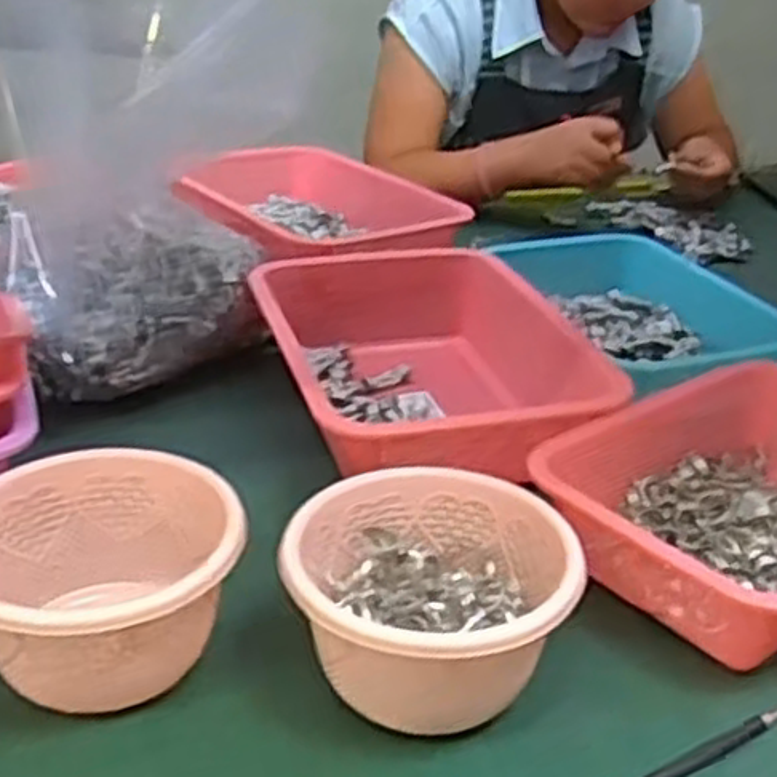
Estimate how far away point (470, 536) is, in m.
0.507
